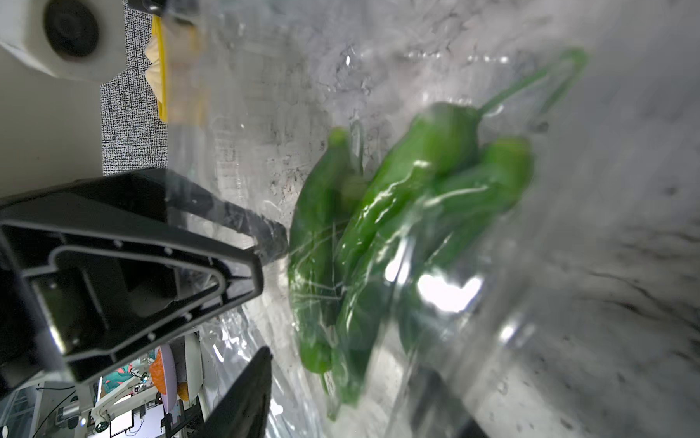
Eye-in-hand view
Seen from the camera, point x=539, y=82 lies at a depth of 8.4 centimeters.
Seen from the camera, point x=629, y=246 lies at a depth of 7.4 centimeters.
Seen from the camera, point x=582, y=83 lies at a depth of 7.7 centimeters.
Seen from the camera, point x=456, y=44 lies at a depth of 10.2 centimeters.
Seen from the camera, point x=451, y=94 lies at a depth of 10.6 centimeters.
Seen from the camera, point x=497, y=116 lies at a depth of 9.4 centimeters.
